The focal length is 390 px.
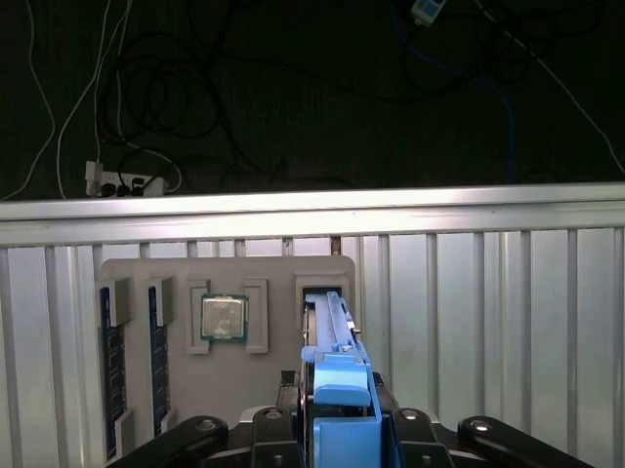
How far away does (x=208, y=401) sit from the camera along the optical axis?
1.056 ft

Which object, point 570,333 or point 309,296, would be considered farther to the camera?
point 570,333

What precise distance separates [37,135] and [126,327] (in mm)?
1140

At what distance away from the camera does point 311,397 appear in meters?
0.130

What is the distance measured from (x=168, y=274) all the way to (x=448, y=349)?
9.58 inches

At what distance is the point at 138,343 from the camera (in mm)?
319

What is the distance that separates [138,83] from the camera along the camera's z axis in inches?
44.75

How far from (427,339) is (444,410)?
0.213 feet

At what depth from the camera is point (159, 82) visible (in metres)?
1.135

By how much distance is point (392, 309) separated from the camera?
32.6 centimetres

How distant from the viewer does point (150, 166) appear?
3.762 feet

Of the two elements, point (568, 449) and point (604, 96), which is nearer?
point (568, 449)

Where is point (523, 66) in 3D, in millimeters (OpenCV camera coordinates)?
(630, -514, 1138)

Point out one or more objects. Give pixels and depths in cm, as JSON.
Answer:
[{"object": "processor chip", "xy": [223, 318], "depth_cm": 30.5}, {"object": "grey holder tray", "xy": [282, 278], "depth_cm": 31.6}, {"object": "disk", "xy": [332, 335], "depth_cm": 17.5}]

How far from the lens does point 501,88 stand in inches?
44.91

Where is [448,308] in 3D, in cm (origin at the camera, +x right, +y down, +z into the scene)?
(11.6, 5.9, 32.7)

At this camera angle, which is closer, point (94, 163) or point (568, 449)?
point (568, 449)

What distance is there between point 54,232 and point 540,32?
1351mm
